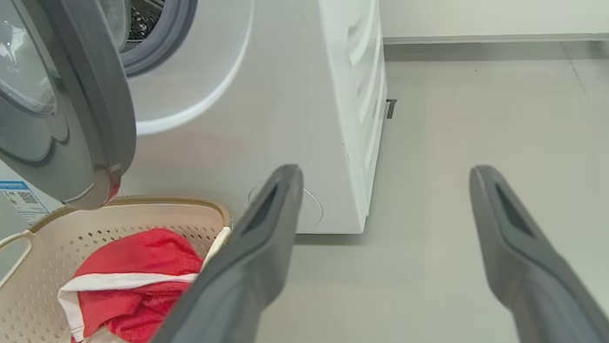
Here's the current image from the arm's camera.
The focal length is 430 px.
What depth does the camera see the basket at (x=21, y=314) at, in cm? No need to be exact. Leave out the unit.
57
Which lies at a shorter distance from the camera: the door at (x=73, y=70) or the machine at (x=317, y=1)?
door
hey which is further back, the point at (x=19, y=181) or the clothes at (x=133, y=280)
point at (x=19, y=181)
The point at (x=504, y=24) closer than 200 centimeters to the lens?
Yep
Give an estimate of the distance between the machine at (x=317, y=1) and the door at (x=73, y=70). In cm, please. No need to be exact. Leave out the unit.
22
